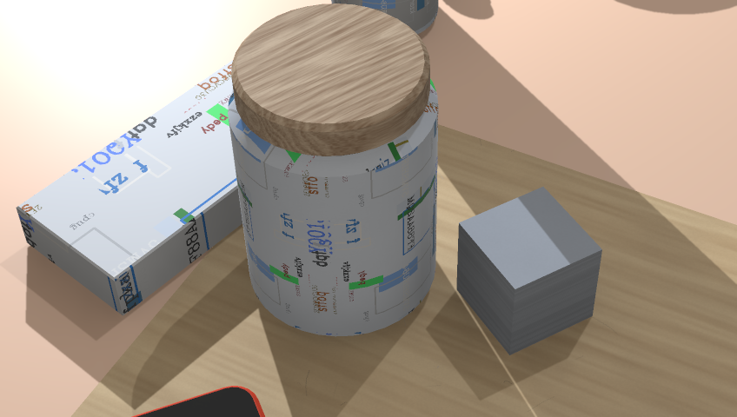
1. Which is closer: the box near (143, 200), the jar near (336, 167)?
the jar
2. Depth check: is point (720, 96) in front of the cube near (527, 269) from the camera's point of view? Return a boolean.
false
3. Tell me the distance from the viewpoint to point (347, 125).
17.3 inches
